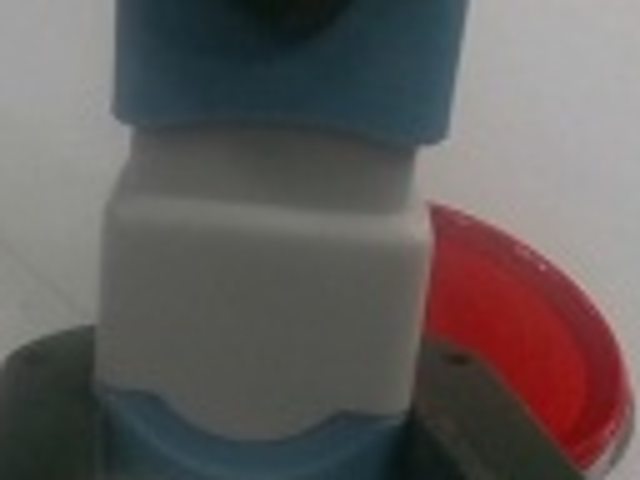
How much distance separates the camera from the spot at (152, 37)? Reply in plain English.
The camera's distance to the spot at (152, 37) comes out to 7.9 cm.

What's the distance to the red round lid seen at (532, 347) from the camera position? Reply in plain English.
The red round lid seen at (532, 347) has a depth from the camera of 21.7 cm.

At what distance from the camera does the spot at (147, 212) appear? Reply in plain English.
The spot at (147, 212) lies at roughly 8.2 cm from the camera.

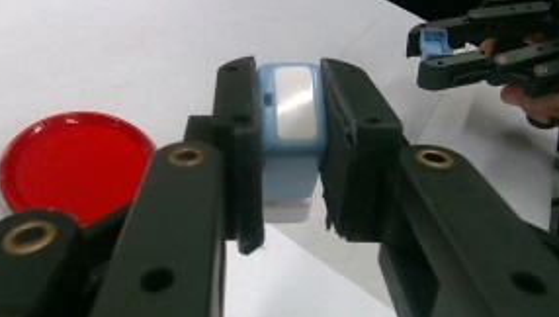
How much distance separates the camera from the spot at (219, 161)? Reply in plain English.
The camera's distance to the spot at (219, 161) comes out to 7.8 cm.

What's the distance to the spot at (360, 167) from the camera position? Reply in plain English.
The spot at (360, 167) has a depth from the camera of 8.6 cm.

At what distance from the camera does the blue stamp seen at (290, 130) appear? Reply in plain English.
The blue stamp seen at (290, 130) lies at roughly 9.9 cm from the camera.

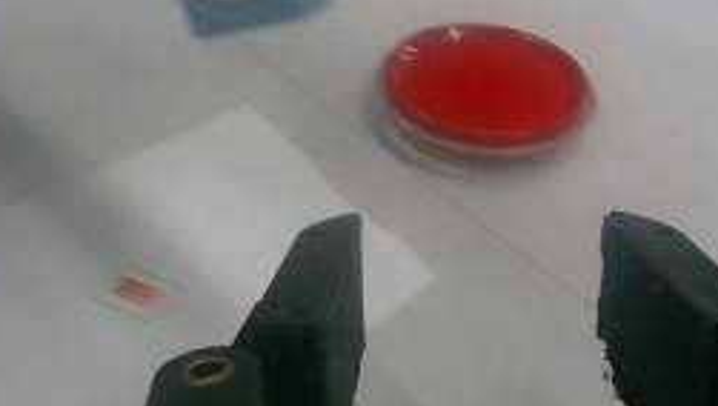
How much distance separates the camera from the dish seen at (484, 87)? Reply in plain English.
The camera's distance to the dish seen at (484, 87) comes out to 22.2 cm.

What's the distance to the spot at (38, 127) from the camera position? Reply in plain English.
The spot at (38, 127) has a depth from the camera of 22.8 cm.

At what distance from the camera does the slip seen at (138, 290) appear? Reply in plain English.
The slip seen at (138, 290) lies at roughly 17.5 cm from the camera.

